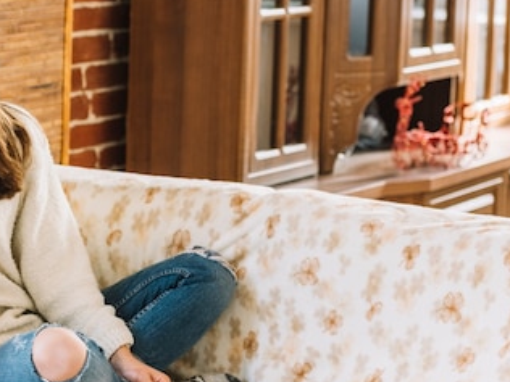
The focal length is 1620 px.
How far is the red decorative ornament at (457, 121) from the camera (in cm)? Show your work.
Endpoints: (396, 124), (487, 124)
Actual span ≈ 24.9 cm
Apparent span = 487 − 396 = 91 px
Distance from the camera = focal length × actual span / apparent span = 1620 × 24.9 / 91 = 443.3 cm
